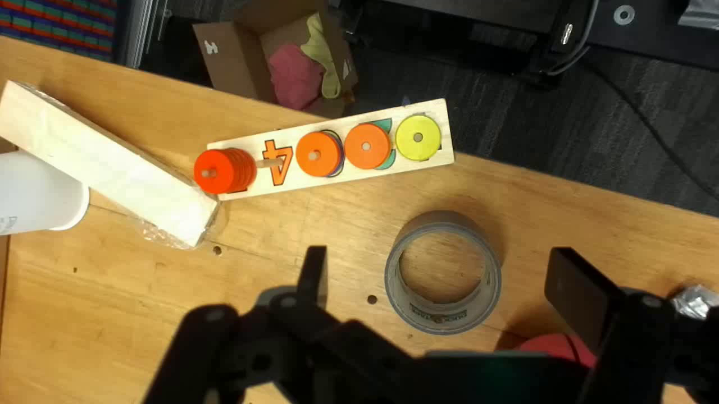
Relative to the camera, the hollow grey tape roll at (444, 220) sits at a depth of 323 mm.
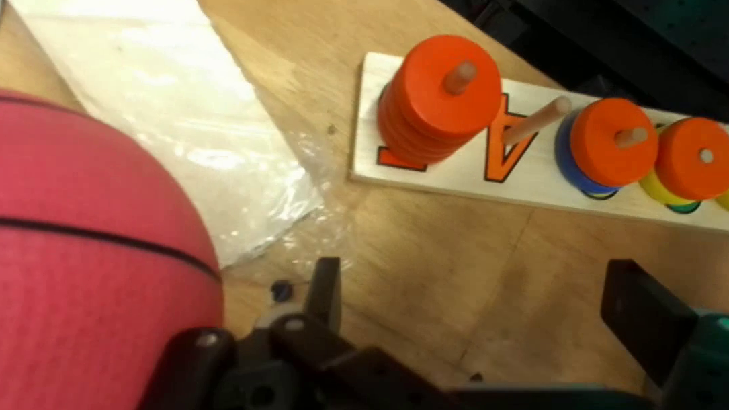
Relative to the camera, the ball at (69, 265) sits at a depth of 89 mm.
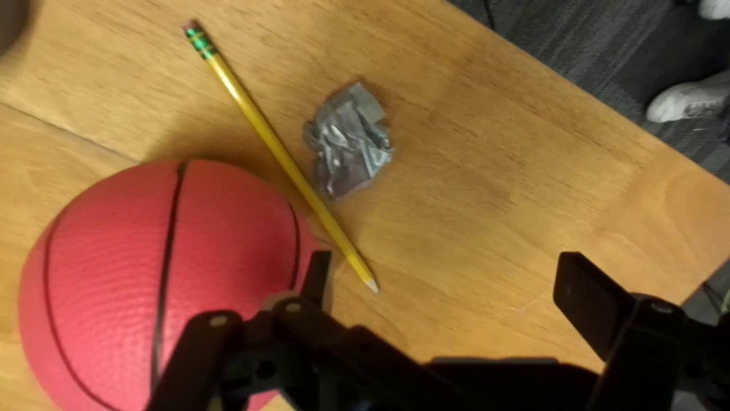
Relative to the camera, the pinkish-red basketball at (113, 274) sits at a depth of 142 mm.
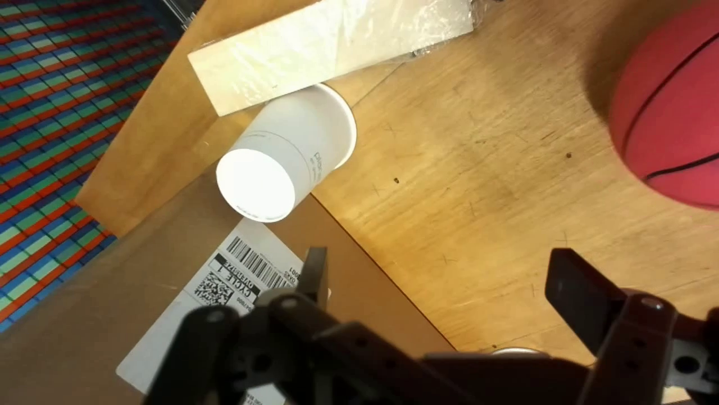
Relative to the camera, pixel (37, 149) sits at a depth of 780 mm.
